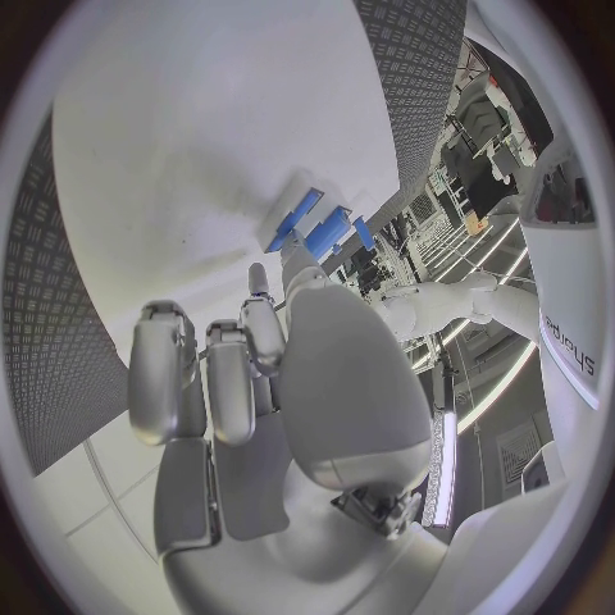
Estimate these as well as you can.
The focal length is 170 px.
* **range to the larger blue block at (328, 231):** 134 mm
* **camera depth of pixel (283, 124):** 59 mm
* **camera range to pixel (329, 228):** 133 mm
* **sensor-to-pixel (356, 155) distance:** 109 mm
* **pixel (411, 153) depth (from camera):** 158 mm
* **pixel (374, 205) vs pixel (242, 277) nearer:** pixel (242, 277)
